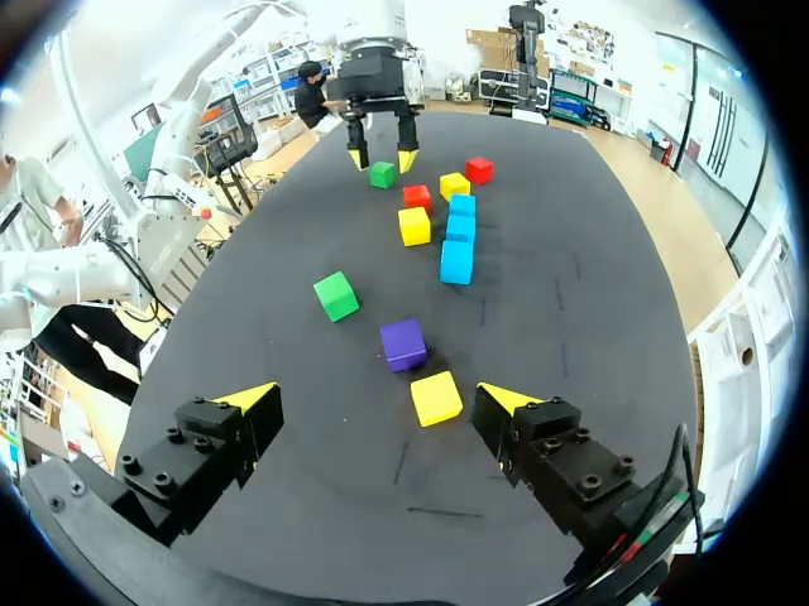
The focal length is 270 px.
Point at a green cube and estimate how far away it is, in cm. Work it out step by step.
Location: (338, 299)
Edges: (327, 277), (346, 314)
Size in the image = √((346 - 327)² + (314 - 277)²) = 42 px
True size ≈ 3.9 cm
Distance from the camera = focal length × true size / size in the image = 270 × 3.9 / 42 = 25.1 cm
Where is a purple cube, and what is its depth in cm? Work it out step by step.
Location: (406, 350)
Edges: (397, 323), (410, 367)
Size in the image = √((410 - 397)² + (367 - 323)²) = 46 px
True size ≈ 3.6 cm
Distance from the camera = focal length × true size / size in the image = 270 × 3.6 / 46 = 21.1 cm
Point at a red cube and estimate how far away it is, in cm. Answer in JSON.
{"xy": [478, 167], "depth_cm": 34.1}
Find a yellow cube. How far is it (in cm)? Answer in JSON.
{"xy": [436, 398], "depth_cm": 17.1}
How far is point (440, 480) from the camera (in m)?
0.160
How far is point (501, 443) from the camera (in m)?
0.074
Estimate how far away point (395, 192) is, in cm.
37.2
